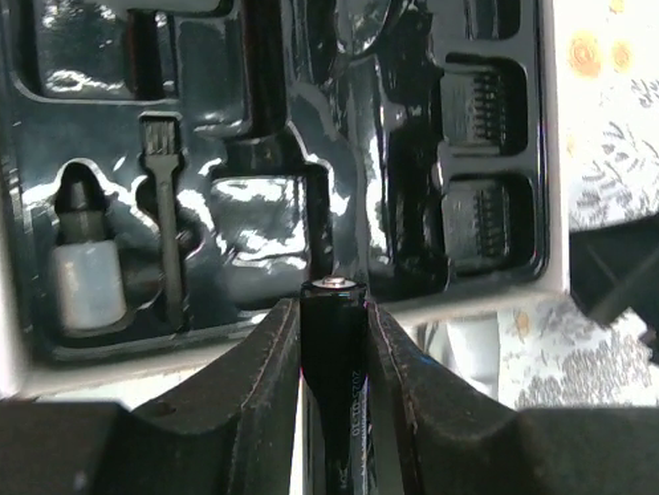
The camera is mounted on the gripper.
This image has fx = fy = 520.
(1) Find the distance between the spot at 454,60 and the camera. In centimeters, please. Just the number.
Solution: 26.5
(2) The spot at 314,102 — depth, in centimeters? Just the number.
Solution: 23.0
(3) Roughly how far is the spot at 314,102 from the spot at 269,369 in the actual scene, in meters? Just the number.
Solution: 0.160
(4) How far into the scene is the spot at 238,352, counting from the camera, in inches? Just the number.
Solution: 4.1
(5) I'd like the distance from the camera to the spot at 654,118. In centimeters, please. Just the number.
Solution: 40.6
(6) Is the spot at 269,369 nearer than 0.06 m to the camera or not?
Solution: No
